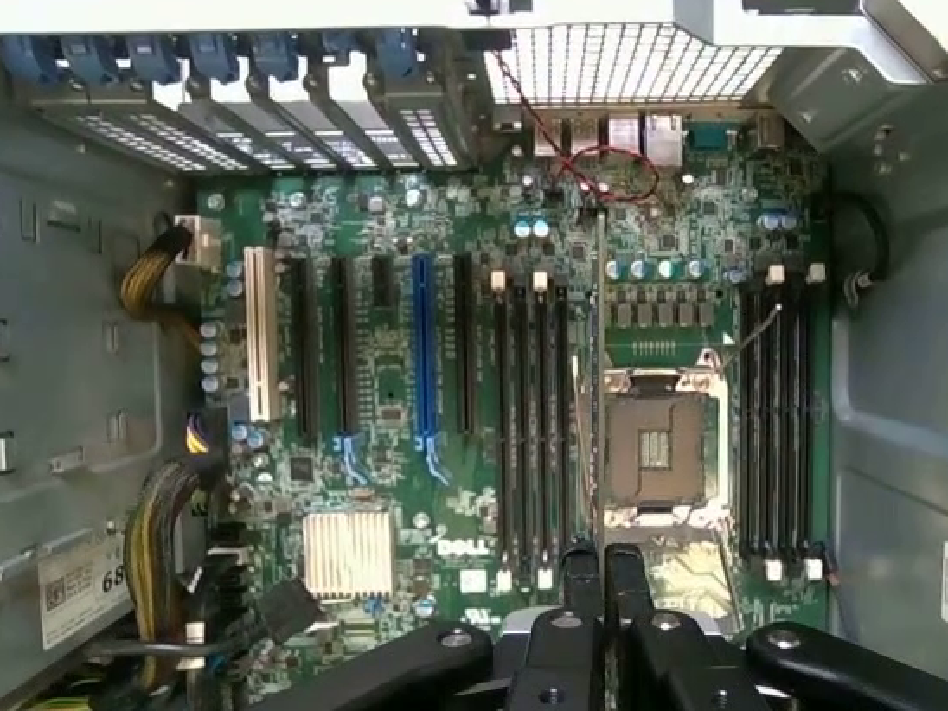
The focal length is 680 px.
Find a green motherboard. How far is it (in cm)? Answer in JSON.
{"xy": [497, 369], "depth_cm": 34.9}
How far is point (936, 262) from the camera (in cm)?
25.6
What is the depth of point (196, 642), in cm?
27.8
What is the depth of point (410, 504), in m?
0.354
